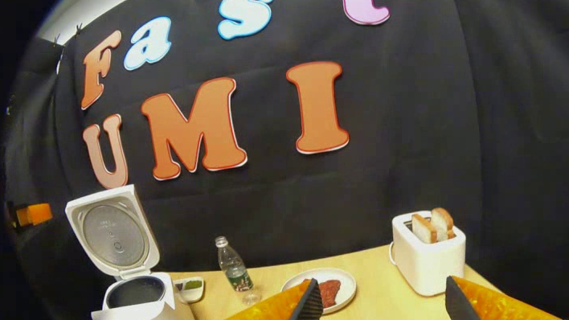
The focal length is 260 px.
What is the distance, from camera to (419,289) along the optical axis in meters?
0.43

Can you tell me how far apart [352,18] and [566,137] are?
764 mm

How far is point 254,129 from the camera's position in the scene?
777 mm

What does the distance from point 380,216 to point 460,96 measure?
548 mm

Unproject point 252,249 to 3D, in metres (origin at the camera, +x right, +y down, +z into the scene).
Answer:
(-0.127, 0.336, 0.830)

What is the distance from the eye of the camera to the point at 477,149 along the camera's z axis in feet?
2.28

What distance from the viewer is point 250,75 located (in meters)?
0.76

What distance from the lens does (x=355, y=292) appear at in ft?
1.75

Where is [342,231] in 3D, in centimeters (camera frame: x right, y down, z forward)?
(18.2, 26.6, 79.9)

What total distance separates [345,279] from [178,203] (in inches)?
23.70

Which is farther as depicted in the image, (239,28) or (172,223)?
(172,223)

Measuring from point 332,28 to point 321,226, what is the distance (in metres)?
0.72

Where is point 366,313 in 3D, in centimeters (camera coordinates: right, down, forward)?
(14.6, 37.9, 44.2)

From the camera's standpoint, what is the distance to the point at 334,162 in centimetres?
77.0

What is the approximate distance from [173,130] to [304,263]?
0.64 metres

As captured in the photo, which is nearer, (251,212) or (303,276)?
(303,276)

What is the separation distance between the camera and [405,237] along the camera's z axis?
473 millimetres

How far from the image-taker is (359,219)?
0.79 metres

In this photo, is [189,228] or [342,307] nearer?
[342,307]

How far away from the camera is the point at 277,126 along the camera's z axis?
0.77 metres

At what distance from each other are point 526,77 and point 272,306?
2.696 feet
